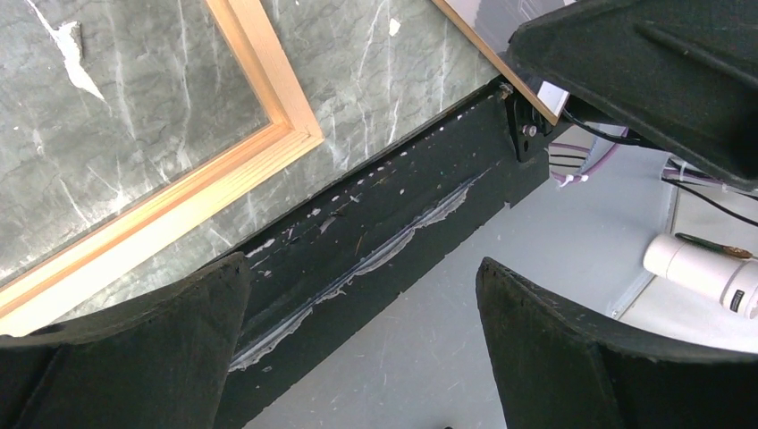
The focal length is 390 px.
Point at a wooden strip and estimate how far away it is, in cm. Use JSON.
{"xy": [37, 298], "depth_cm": 18.5}
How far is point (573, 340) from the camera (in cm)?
7.5
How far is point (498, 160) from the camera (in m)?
0.358
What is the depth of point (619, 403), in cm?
6.1
